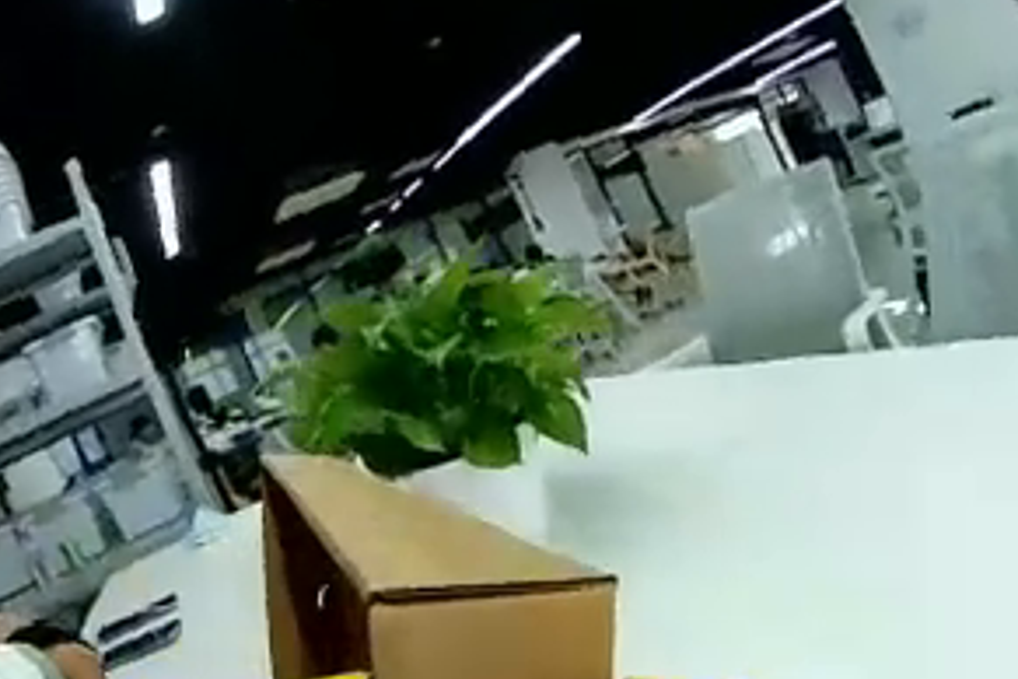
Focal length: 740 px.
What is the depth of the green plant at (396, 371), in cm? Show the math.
True size: about 31.2 cm
Edges: (287, 379), (580, 358)
Apparent size = sqrt((580 - 287)^2 + (379 - 358)^2) = 294 px
Depth = focal length * true size / apparent size = 740 * 31.2 / 294 = 78.5 cm
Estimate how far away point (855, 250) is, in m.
1.51
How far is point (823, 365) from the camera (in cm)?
92.5
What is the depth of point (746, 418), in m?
0.89
